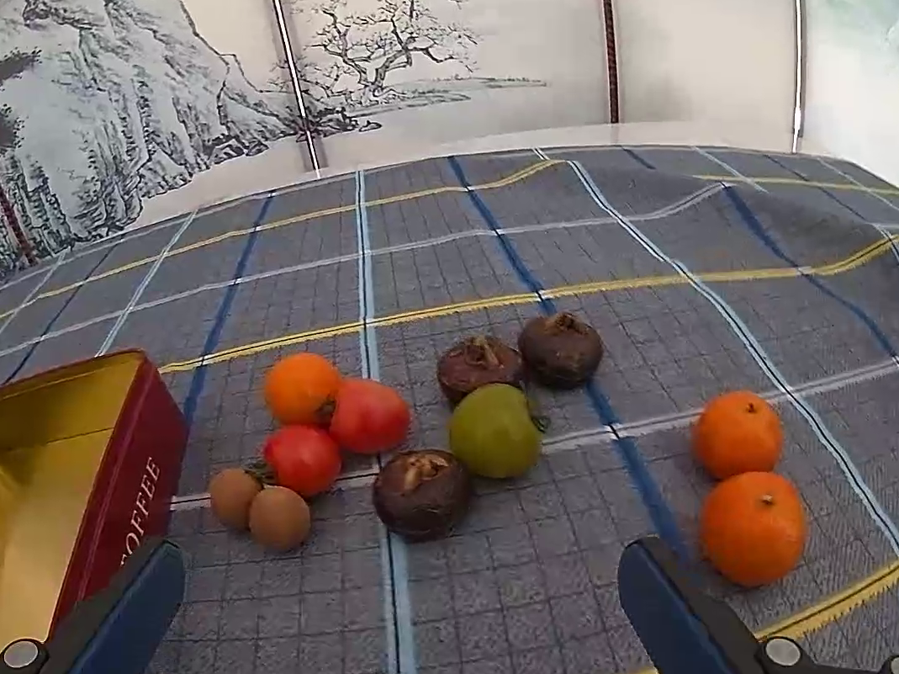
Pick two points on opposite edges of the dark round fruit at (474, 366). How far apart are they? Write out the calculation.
True size ≈ 3.9 cm
Endpoints: (437, 378), (518, 353)
Size in pixels = sqrt((518 - 437)^2 + (378 - 353)^2) = 85 px
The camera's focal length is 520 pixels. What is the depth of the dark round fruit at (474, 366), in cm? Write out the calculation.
Distance from the camera = focal length * true size / size in pixels = 520 * 3.9 / 85 = 23.9 cm
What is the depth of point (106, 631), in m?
0.070
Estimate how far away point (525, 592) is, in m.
0.165
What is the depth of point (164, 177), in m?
0.674
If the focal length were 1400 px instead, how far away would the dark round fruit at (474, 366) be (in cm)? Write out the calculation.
Distance from the camera = focal length * true size / size in pixels = 1400 * 3.9 / 85 = 64.2 cm
